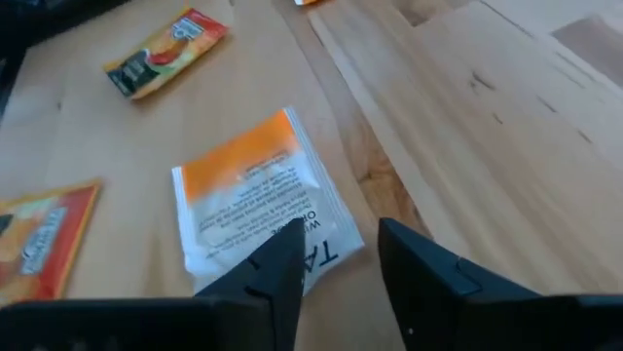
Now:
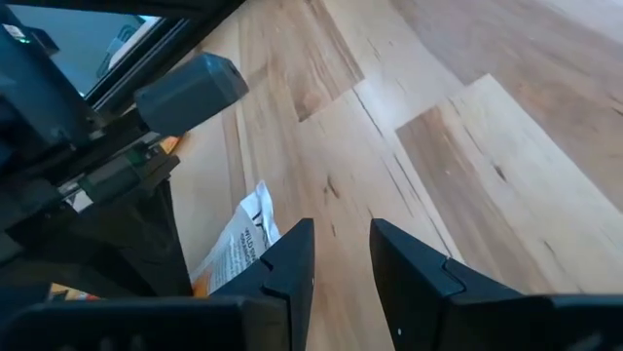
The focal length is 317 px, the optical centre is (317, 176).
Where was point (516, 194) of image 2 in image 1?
out of view
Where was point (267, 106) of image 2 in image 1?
[357, 12]
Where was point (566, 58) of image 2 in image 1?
out of view
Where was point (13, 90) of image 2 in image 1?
out of view
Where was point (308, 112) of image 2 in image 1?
[422, 18]
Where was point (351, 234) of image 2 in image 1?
[525, 120]
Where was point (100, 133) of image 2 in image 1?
moved
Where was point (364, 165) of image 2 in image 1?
[519, 61]
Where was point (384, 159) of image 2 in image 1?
[543, 56]
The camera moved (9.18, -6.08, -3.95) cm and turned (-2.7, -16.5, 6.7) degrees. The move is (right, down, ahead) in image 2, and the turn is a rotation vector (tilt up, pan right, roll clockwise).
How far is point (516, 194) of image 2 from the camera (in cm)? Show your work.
Same point in image 1: out of view, so can't triangulate
Depth by eye: about 10.3 cm
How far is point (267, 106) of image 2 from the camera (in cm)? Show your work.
Same point in image 1: (357, 12)
Lens distortion: small
Corrected for the turn = (357, 12) rotated by (2.7, 16.5, -6.7) degrees = (435, -30)
Disparity in x = 435 - 267 = 168 px
Pixels from centre = 435 - 317 = 118 px
Depth = (focal length * move right - pixels from centre * move ahead) / disparity = (317 * 9.18 - 118 * (-3.95)) / 168 = (2910.06 - (-466.1)) / 168 = 3376.16 / 168 = 20.1 cm
